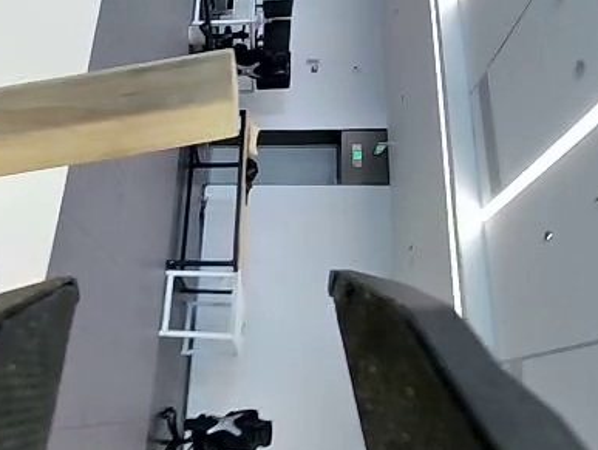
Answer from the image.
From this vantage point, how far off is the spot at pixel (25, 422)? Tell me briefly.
I'd estimate 0.070 metres.
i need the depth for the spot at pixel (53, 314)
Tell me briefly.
I'd say 0.082 metres.
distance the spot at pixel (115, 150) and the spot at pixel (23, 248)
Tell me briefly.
My estimate is 0.316 metres.
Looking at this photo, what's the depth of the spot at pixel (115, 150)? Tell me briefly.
The spot at pixel (115, 150) sits about 0.143 metres away.
